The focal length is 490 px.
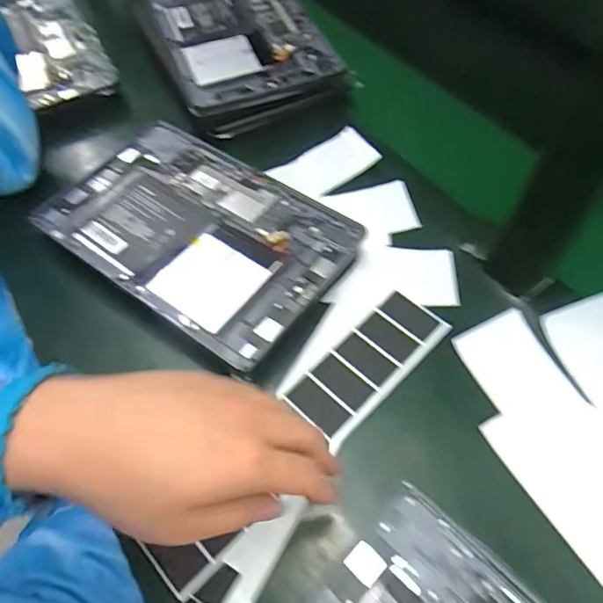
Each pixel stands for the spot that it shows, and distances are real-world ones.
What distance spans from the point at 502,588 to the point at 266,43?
0.558 m

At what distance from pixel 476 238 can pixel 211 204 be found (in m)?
0.240

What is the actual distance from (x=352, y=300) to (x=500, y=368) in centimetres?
12.6

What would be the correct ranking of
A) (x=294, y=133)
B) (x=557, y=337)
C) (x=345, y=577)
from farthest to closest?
(x=294, y=133) > (x=557, y=337) > (x=345, y=577)

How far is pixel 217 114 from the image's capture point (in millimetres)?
511

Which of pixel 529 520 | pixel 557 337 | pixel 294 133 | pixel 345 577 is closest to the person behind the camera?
pixel 345 577

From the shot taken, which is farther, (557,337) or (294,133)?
(294,133)

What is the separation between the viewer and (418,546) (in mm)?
289

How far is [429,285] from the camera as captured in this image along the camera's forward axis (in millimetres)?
420

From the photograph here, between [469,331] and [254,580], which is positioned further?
[469,331]

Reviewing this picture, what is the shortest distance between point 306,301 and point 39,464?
22.7 centimetres

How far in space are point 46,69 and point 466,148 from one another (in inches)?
20.49

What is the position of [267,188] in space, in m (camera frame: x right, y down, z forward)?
(-0.031, -0.104, 0.454)

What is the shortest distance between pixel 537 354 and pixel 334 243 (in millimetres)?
182

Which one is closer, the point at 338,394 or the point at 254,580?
the point at 254,580

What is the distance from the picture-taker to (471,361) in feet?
1.207

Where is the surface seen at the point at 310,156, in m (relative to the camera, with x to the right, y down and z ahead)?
(0.009, -0.147, 0.499)

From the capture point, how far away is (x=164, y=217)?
44.2 cm

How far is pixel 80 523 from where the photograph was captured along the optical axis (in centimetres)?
45.9

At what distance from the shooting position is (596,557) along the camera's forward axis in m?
0.314

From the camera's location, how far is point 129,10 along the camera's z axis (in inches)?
30.23

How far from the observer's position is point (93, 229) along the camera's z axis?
437 mm

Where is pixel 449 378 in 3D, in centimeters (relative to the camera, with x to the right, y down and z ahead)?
(11.0, 5.7, 36.4)
